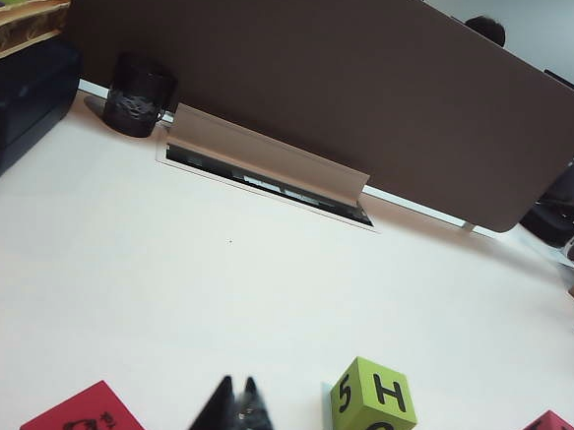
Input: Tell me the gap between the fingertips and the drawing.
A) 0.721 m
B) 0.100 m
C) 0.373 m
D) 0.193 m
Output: D) 0.193 m
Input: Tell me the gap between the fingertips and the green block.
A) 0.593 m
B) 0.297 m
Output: B) 0.297 m
